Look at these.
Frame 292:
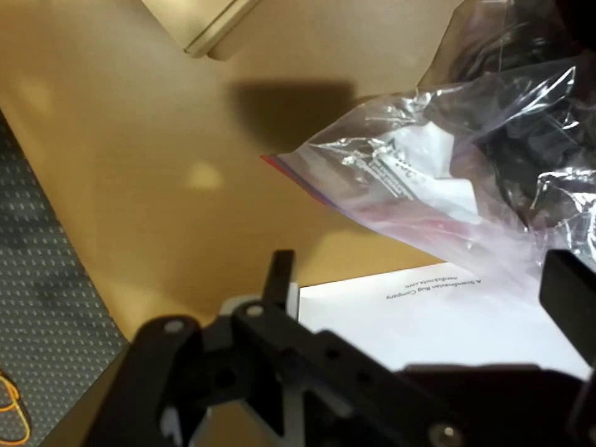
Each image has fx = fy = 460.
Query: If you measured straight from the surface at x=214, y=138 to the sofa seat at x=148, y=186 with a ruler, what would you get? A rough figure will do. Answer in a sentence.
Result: A string stretched from the surface at x=214, y=138 to the sofa seat at x=148, y=186 would measure 0.08 metres.
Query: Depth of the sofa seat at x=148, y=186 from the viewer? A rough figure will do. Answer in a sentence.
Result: The picture puts the sofa seat at x=148, y=186 at a depth of 0.40 metres.
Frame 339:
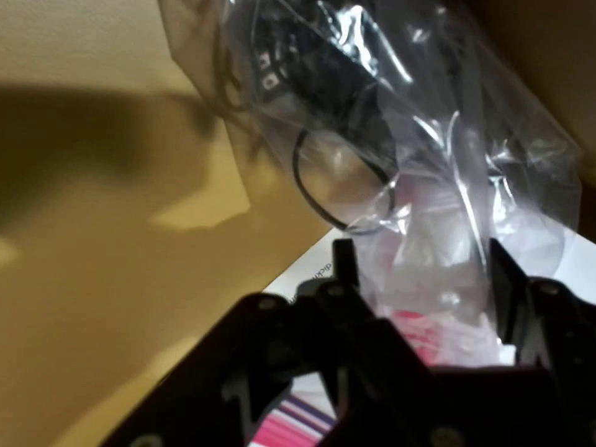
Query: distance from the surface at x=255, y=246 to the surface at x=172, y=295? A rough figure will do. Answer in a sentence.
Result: A string stretched from the surface at x=255, y=246 to the surface at x=172, y=295 would measure 0.05 metres.
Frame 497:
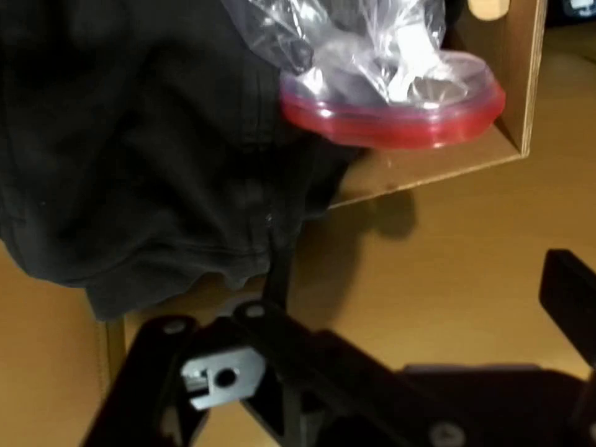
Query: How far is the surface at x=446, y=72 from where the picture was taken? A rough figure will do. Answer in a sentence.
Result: By my estimate, the surface at x=446, y=72 is 0.28 metres from the camera.
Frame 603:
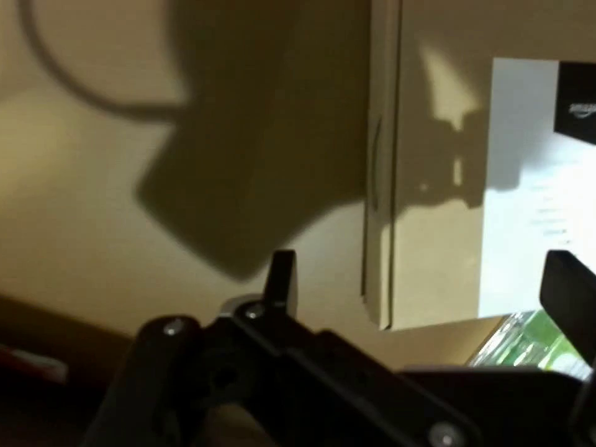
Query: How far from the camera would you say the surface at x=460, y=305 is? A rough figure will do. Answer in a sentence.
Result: In camera coordinates, the surface at x=460, y=305 has a depth of 0.22 metres.
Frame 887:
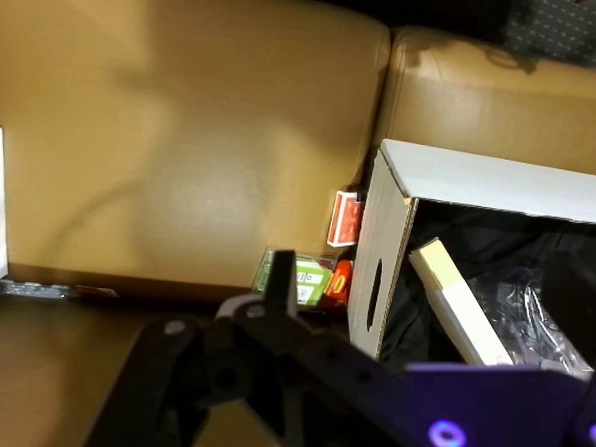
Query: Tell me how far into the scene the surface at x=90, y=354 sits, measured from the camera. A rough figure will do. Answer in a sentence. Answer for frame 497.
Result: Seen from the camera, the surface at x=90, y=354 lies at a depth of 0.41 metres.
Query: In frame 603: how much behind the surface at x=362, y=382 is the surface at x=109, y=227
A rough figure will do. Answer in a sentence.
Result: The surface at x=109, y=227 is farther from the camera than the surface at x=362, y=382 by 0.16 metres.
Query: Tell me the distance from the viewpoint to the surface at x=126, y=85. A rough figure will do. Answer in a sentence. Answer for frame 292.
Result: By my estimate, the surface at x=126, y=85 is 0.37 metres from the camera.
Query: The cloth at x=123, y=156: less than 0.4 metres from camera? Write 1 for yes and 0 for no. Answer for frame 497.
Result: 1
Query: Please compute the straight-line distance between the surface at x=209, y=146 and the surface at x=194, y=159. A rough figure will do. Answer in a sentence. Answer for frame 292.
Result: The real-world distance between the surface at x=209, y=146 and the surface at x=194, y=159 is approximately 0.02 metres.
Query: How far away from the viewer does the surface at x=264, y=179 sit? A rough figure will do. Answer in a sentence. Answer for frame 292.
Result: The surface at x=264, y=179 appears at a camera distance of 0.38 metres.
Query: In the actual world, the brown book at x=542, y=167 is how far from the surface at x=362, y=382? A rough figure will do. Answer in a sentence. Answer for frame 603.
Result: In the real scene, the brown book at x=542, y=167 and the surface at x=362, y=382 are separated by 0.18 metres, point to point.
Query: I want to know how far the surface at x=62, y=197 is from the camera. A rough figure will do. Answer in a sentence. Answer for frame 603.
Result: Seen from the camera, the surface at x=62, y=197 lies at a depth of 0.24 metres.
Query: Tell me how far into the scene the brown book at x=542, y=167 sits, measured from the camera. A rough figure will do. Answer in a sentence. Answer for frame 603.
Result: The brown book at x=542, y=167 lies at roughly 0.22 metres from the camera.
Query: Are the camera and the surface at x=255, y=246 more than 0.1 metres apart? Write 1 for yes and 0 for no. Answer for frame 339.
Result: 1
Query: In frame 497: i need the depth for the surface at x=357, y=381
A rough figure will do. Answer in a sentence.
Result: The camera's distance to the surface at x=357, y=381 comes out to 0.08 metres.
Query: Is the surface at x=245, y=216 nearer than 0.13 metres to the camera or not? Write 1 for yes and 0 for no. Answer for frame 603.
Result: 0
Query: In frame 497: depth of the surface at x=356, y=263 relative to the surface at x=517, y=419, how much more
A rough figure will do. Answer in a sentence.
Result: Relative to the camera, the surface at x=356, y=263 is deeper than the surface at x=517, y=419 by 0.31 metres.
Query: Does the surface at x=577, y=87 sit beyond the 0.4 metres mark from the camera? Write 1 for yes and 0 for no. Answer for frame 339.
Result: 0
